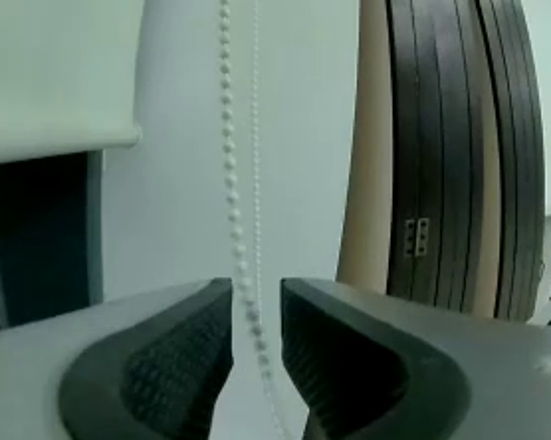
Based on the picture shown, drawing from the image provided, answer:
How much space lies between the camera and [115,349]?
6.6cm

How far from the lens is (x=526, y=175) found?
19.58 inches

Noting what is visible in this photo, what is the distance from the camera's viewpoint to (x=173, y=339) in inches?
3.11

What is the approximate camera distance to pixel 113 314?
83mm

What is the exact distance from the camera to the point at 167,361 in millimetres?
76

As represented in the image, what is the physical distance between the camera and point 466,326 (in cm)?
7.1

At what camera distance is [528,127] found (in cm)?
47.3

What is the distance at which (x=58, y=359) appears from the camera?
5.8 cm

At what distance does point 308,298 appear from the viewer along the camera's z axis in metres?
0.10

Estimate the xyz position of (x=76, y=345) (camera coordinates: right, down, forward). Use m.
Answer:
(-0.047, 0.033, 0.065)
